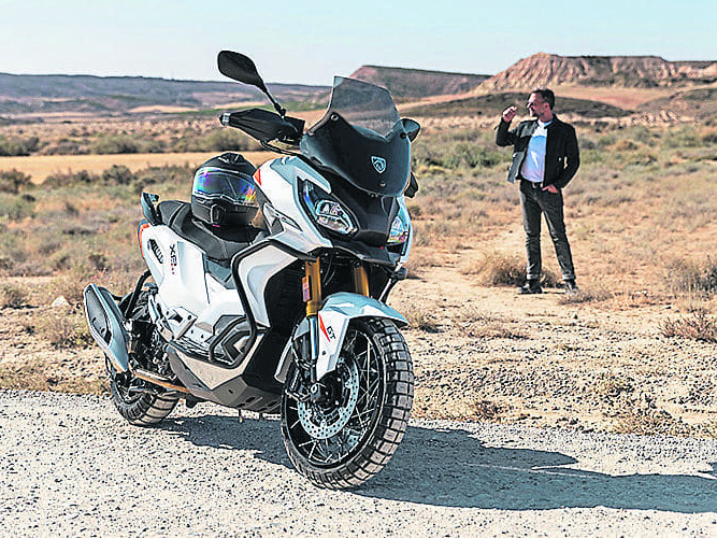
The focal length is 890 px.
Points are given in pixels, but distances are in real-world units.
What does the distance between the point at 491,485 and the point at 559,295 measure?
683cm

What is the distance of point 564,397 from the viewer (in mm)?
6688

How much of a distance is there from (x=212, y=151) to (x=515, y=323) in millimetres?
50046

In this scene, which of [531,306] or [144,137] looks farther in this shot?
[144,137]

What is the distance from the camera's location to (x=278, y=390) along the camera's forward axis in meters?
4.66

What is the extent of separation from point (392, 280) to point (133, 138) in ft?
226

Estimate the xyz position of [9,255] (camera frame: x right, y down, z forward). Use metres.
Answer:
(-5.71, -0.22, 14.55)

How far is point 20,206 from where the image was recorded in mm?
23395

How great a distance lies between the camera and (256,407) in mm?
4721

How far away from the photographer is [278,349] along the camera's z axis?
4.59 meters

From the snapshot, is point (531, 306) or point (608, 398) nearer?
point (608, 398)

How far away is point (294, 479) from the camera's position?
4.53 m

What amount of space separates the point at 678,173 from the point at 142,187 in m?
18.2

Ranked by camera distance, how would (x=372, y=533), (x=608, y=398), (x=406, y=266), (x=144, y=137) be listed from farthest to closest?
(x=144, y=137)
(x=406, y=266)
(x=608, y=398)
(x=372, y=533)

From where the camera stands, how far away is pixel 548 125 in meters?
10.3

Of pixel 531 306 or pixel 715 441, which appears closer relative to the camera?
pixel 715 441

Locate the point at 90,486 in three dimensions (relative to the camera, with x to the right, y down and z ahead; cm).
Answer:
(-134, 109, 447)

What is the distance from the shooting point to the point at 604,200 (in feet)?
71.0

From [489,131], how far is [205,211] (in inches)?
2146

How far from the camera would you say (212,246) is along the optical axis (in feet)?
16.2

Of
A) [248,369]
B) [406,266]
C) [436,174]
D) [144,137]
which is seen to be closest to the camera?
[248,369]

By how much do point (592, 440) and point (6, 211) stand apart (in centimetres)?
2010

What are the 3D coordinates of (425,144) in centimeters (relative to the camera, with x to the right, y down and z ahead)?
(344, -640, 4601)
